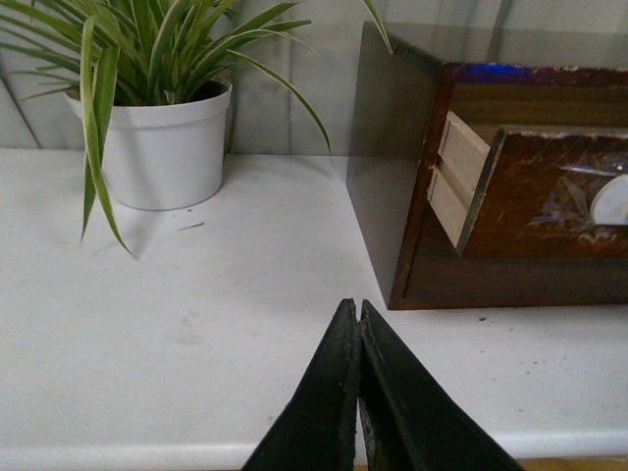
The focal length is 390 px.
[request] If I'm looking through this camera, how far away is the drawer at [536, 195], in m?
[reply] 0.190 metres
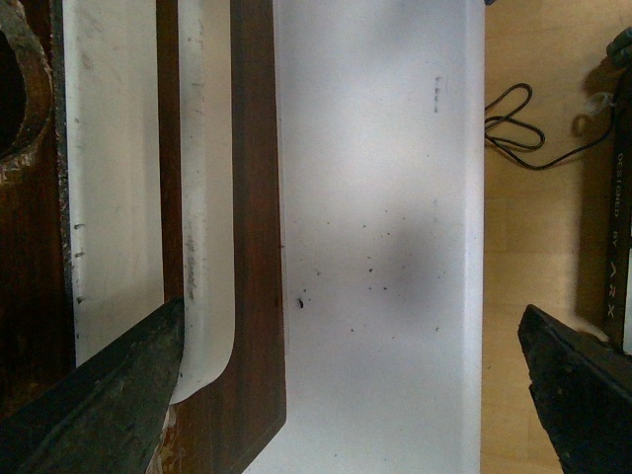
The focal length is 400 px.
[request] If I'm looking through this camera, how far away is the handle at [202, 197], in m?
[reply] 0.093 metres
